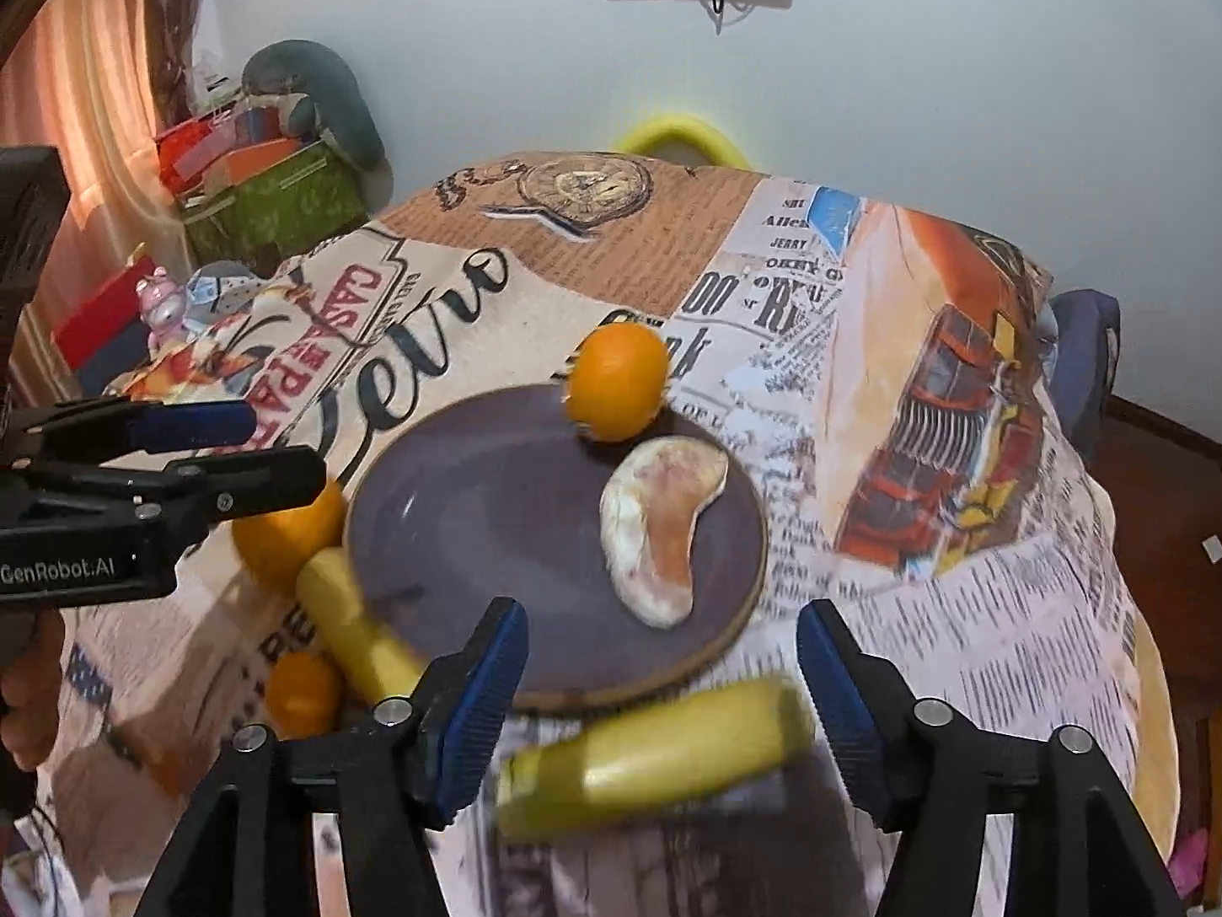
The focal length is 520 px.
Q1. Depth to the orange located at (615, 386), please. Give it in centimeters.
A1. The orange located at (615, 386) sits about 24.5 centimeters away.

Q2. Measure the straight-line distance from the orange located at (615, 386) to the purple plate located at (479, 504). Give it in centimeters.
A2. Around 8.8 centimeters.

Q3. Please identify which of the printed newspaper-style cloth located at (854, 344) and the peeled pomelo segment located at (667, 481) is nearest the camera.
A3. The peeled pomelo segment, by the look of it.

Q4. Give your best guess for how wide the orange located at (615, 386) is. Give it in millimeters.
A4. 49 millimeters, roughly.

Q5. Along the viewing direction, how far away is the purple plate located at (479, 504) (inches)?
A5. The camera is 9.7 inches from the purple plate located at (479, 504).

